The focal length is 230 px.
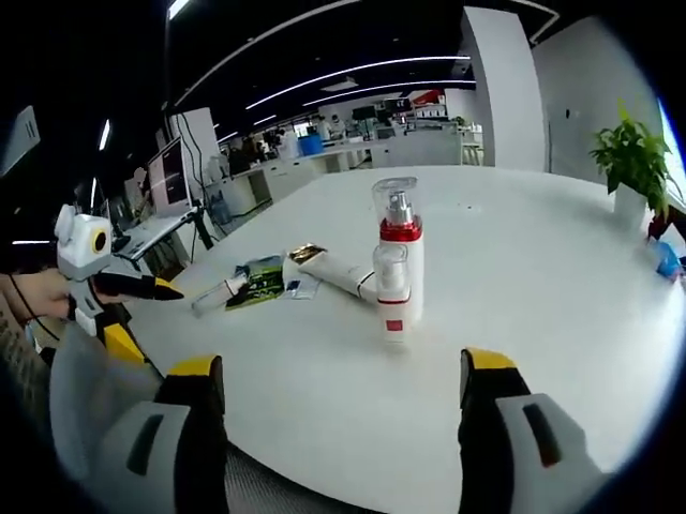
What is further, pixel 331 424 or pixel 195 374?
pixel 331 424

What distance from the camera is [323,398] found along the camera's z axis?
0.637 ft

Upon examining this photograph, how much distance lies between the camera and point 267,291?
0.372 m

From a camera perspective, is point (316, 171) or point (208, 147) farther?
point (208, 147)

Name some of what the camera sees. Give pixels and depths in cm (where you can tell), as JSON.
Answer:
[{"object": "potted green plant", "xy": [632, 161]}, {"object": "clear small bottle", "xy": [218, 291]}, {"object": "smaller white spray bottle", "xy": [390, 302], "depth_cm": 18.1}]

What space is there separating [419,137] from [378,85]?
4993mm

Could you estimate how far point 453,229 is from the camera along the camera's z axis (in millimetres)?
423

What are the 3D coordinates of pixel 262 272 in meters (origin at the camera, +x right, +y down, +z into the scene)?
(-0.157, 0.032, 0.427)

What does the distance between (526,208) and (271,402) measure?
67.9cm

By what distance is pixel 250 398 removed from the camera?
0.200 m

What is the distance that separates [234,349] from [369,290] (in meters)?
0.204

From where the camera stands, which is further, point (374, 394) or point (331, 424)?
point (374, 394)

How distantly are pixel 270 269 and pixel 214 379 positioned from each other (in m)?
0.363

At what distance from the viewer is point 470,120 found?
13.191 ft

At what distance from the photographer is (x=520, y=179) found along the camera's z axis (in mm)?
649

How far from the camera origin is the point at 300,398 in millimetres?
197

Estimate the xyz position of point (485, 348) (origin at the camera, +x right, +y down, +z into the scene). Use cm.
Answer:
(15.7, 10.1, 19.5)

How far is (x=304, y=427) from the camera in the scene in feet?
0.549
